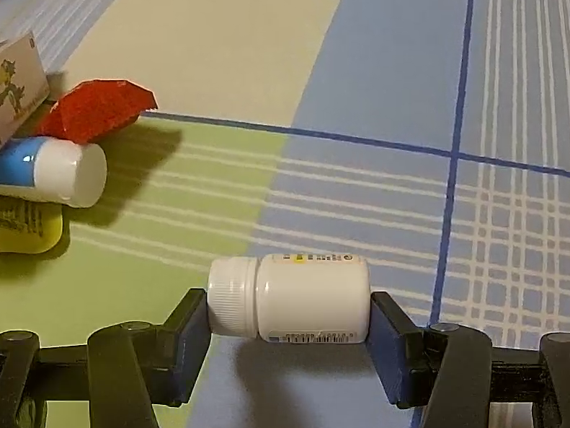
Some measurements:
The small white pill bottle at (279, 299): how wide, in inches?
Around 1 in across.
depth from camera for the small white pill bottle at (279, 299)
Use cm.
The depth is 13 cm.
